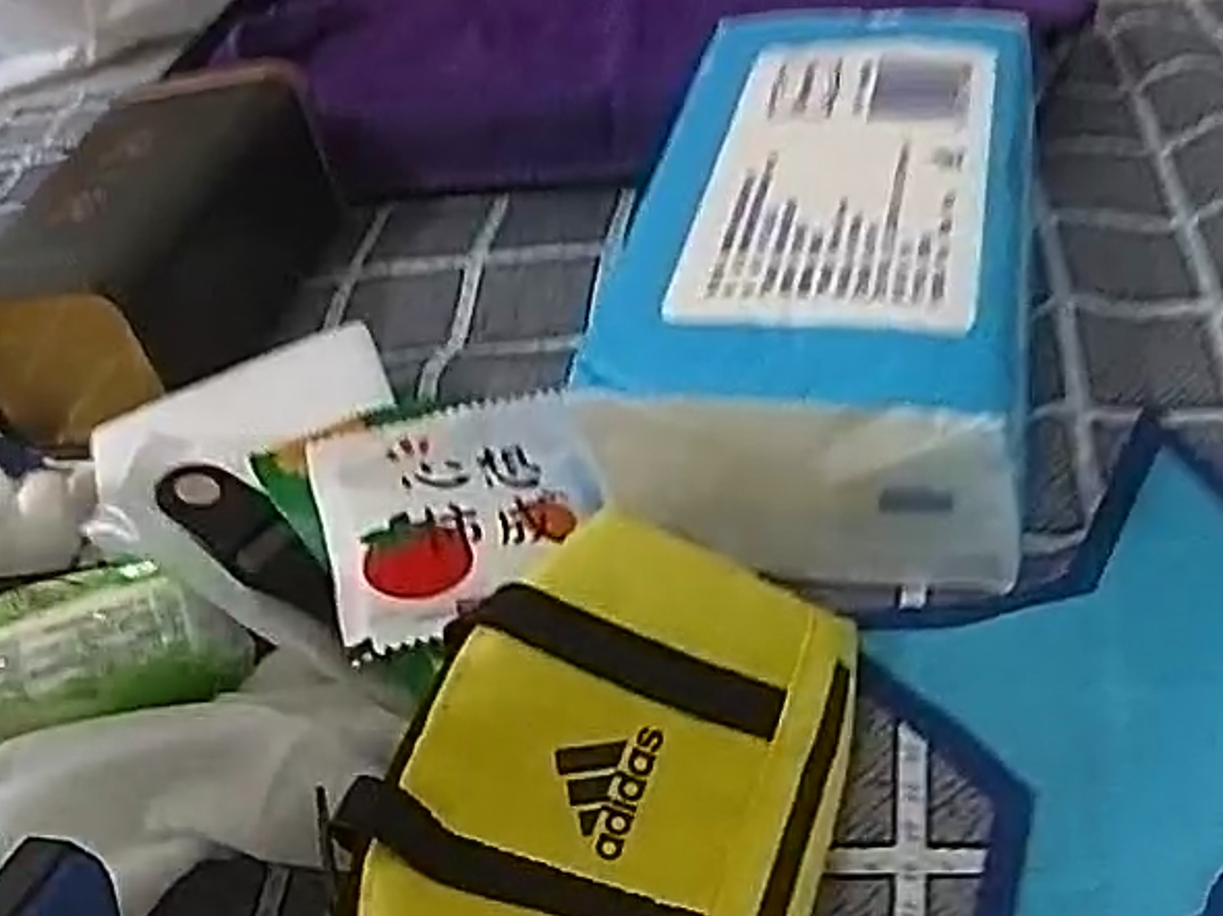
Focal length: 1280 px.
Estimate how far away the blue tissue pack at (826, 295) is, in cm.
27.0
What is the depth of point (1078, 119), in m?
0.39
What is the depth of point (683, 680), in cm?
23.6
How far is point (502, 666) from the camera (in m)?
0.23
